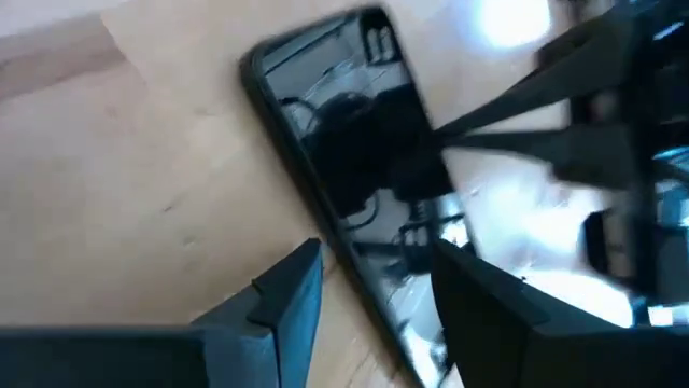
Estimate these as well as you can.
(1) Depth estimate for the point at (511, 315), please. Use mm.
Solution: 62 mm.
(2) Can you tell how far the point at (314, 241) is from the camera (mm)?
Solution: 101 mm.
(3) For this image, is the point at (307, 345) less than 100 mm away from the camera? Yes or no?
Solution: Yes.
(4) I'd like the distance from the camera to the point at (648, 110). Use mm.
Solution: 133 mm.
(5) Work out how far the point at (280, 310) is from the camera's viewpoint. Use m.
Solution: 0.062 m.
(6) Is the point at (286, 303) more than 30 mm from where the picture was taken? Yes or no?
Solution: Yes.
